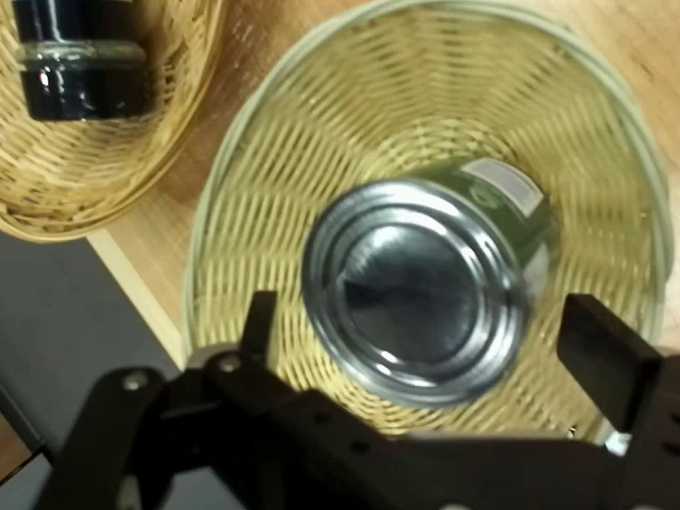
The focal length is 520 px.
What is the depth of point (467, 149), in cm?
20.6
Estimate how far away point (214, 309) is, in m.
0.23
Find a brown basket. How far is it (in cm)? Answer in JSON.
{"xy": [49, 178], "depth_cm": 24.3}
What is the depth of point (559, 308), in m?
0.19
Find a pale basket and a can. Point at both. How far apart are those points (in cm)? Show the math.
Pale basket: at (423, 82), depth: about 18.7 cm
Can: at (429, 257), depth: about 14.4 cm
Difference in the image plane: about 6.3 cm
Depth difference = 18.7 - 14.4 = 4.3 cm
Distance = sqrt(difference in the image plane^2 + depth difference^2) = sqrt(6.3^2 + 4.3^2) = 7.6 cm
